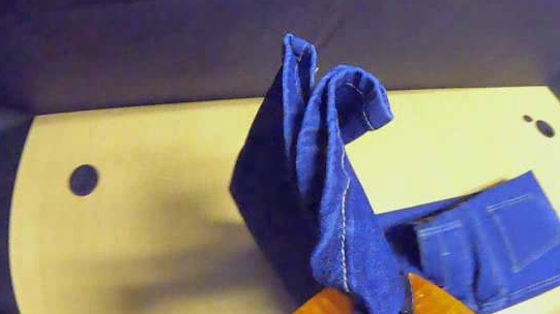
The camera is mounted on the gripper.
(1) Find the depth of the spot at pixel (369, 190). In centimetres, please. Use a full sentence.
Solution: The spot at pixel (369, 190) lies at roughly 44.1 cm from the camera.
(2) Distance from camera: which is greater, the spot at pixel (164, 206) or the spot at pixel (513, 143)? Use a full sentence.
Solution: As for the spot at pixel (164, 206) and the spot at pixel (513, 143), the farther away is the spot at pixel (513, 143).
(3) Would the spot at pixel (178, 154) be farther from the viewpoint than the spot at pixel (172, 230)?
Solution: Yep.
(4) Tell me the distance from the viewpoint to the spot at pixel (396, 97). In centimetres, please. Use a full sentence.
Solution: The range from the camera to the spot at pixel (396, 97) is 54.1 cm.
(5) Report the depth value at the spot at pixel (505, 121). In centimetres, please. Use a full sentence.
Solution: Relative to the camera, the spot at pixel (505, 121) sits at a depth of 53.4 cm.
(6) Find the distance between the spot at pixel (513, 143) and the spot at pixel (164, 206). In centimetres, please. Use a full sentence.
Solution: A straight line from the spot at pixel (513, 143) to the spot at pixel (164, 206) would be 60.6 cm long.
